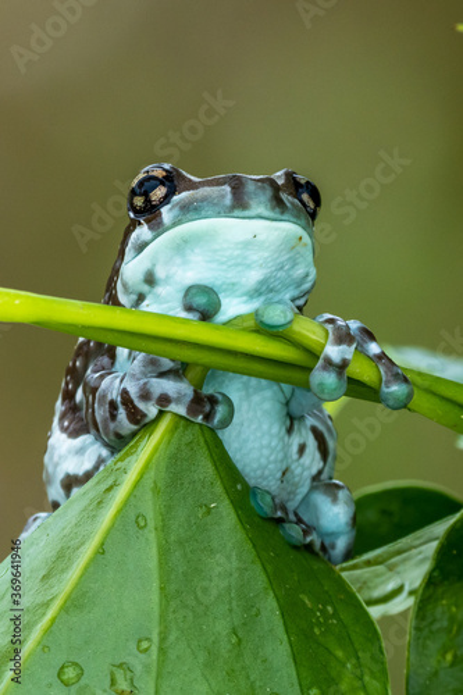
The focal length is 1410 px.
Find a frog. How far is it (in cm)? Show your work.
Location: (220, 285)
Opposite edges: (184, 171), (292, 544)
Span in the image = sqrt((292 - 184)**2 + (544 - 171)**2) = 388 px
Physical span ~ 4.8 cm
Depth = focal length * physical span / span in the image = 1410 * 4.8 / 388 = 17.4 cm
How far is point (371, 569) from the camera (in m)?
0.189
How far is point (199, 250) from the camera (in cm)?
17.2
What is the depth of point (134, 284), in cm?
17.8
